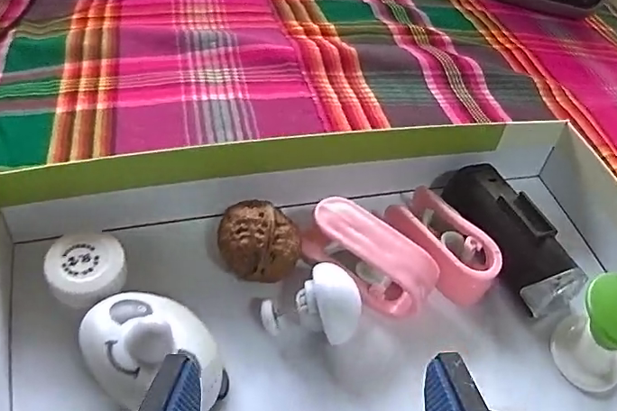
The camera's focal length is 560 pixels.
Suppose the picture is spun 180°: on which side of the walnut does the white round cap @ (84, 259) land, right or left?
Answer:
right
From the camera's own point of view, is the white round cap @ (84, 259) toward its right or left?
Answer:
left
